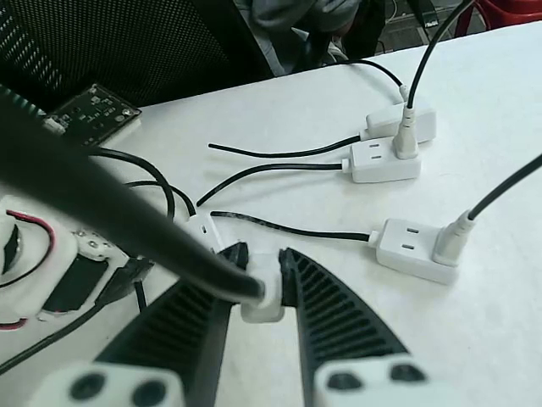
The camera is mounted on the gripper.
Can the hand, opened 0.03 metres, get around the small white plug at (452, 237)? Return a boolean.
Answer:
true
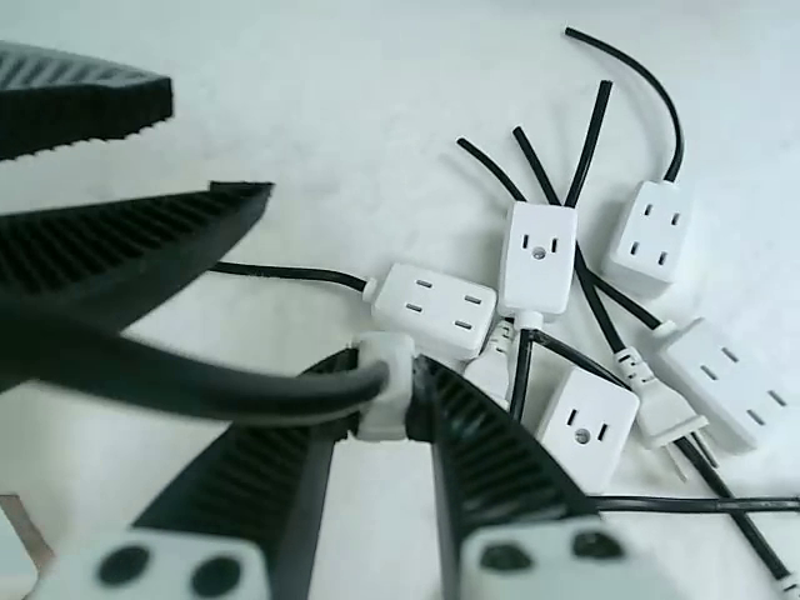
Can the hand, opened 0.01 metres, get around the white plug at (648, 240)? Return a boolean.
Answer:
false
